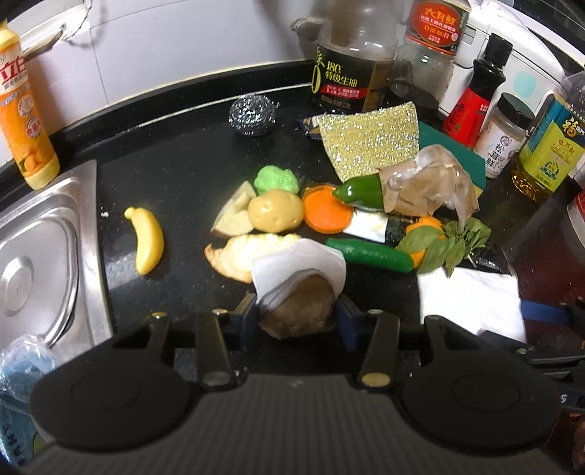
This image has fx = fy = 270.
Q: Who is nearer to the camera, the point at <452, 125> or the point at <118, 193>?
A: point at <118, 193>
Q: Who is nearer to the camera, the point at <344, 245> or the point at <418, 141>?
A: point at <344, 245>
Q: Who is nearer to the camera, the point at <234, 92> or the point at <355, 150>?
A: point at <355, 150>
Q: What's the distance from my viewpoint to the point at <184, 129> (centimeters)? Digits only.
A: 30.7
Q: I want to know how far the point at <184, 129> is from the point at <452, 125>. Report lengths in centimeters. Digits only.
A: 35.5
